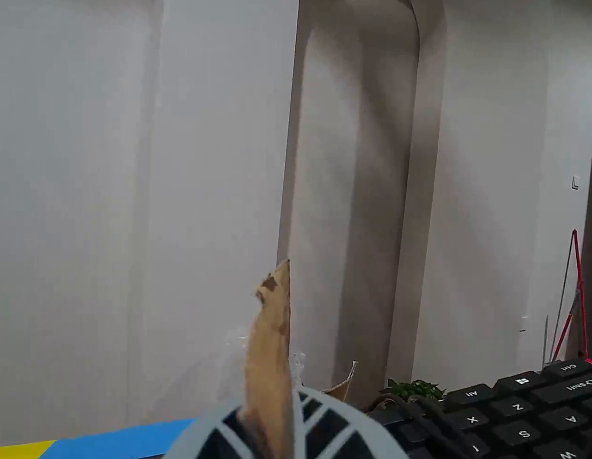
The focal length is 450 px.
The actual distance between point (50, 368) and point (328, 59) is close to 5.5 feet.
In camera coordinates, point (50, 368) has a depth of 4.9 feet.
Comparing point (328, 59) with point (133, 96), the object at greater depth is point (328, 59).
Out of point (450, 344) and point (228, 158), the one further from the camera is point (450, 344).
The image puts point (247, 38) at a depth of 5.2 feet.
